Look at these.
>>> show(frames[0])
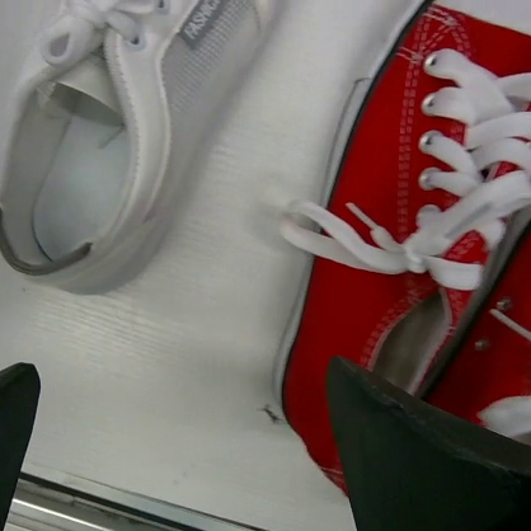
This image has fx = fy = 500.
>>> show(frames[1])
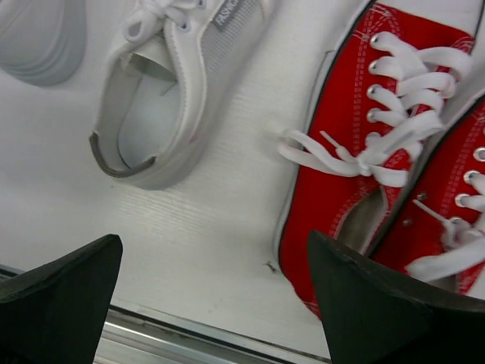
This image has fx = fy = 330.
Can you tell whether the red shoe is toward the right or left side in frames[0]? right
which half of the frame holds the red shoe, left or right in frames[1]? right
